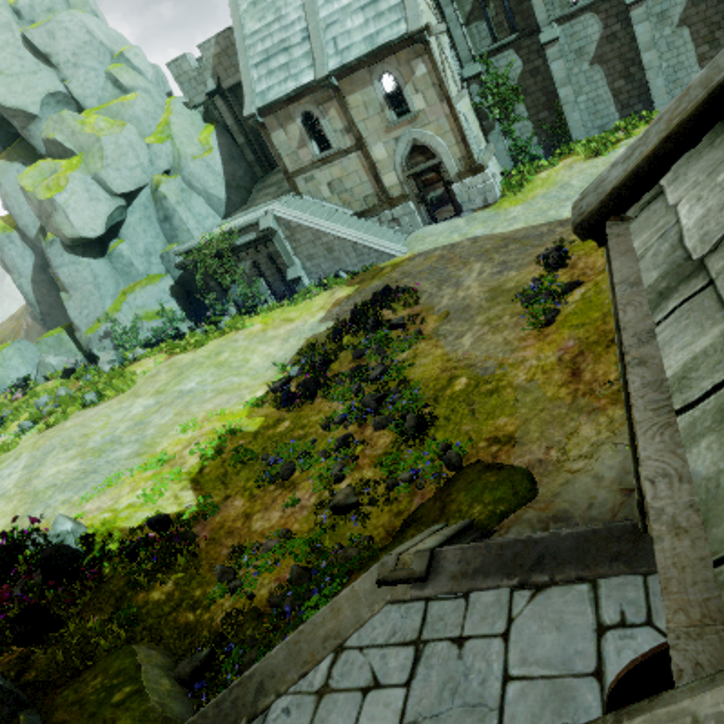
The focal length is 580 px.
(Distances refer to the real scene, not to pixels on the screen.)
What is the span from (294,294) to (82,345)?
1163 centimetres

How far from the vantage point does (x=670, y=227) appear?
10.6 feet

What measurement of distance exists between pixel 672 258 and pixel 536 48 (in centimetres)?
2647

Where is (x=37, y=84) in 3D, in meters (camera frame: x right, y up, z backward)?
(-15.35, 13.42, -29.48)

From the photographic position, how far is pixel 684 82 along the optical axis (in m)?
23.3

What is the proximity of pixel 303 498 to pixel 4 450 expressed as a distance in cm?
1365

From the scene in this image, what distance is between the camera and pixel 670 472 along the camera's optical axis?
1.93 metres

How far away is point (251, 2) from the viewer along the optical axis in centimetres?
2603

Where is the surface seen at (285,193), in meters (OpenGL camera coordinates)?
(-3.53, 8.22, -28.39)

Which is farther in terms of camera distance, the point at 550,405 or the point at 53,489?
the point at 53,489

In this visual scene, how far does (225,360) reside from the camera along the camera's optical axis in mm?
21831

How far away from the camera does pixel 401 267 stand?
2305 cm

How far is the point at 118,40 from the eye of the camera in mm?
31597

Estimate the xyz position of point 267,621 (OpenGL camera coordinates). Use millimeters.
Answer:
(-1475, -4237, -10059)

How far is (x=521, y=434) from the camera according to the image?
10.6 metres

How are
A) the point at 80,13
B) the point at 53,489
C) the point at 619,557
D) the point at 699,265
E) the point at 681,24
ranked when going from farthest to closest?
the point at 80,13
the point at 681,24
the point at 53,489
the point at 619,557
the point at 699,265

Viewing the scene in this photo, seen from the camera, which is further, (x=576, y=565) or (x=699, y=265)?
(x=576, y=565)

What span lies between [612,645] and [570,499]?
3.20m

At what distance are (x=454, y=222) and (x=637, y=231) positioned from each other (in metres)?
22.2

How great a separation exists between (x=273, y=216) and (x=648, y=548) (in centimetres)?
2198

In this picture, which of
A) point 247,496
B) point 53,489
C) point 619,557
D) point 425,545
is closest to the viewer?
point 619,557

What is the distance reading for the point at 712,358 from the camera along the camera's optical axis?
215cm
